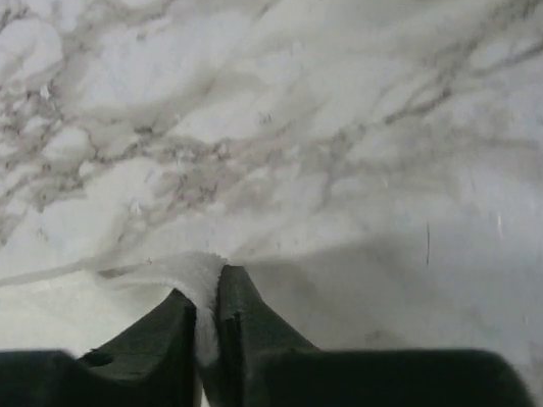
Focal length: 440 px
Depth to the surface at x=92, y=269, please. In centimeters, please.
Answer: The depth is 27.8 cm.
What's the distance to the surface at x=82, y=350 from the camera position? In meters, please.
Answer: The surface at x=82, y=350 sits about 0.271 m away.
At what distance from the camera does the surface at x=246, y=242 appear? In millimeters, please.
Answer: It's 237 mm away.
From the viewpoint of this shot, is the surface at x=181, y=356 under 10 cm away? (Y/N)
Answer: Y
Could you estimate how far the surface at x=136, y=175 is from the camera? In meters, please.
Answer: 0.270 m.
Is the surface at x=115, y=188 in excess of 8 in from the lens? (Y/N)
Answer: Y
